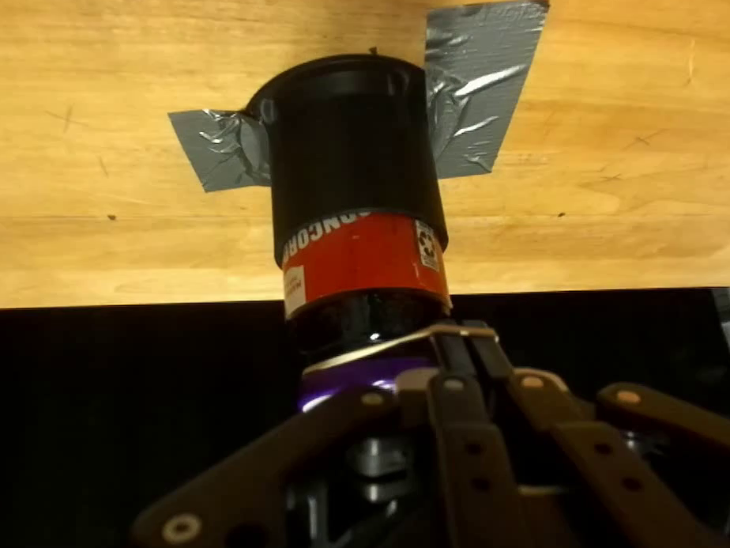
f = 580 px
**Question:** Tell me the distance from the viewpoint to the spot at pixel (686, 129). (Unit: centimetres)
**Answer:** 32.9 centimeters.

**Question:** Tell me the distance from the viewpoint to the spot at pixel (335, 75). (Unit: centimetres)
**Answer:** 24.7 centimeters.

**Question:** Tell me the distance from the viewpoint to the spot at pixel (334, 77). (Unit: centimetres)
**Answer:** 24.7 centimeters.

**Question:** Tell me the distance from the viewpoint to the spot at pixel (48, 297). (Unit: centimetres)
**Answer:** 45.3 centimeters.

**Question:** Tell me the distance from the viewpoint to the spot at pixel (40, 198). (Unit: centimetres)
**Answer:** 32.3 centimeters.

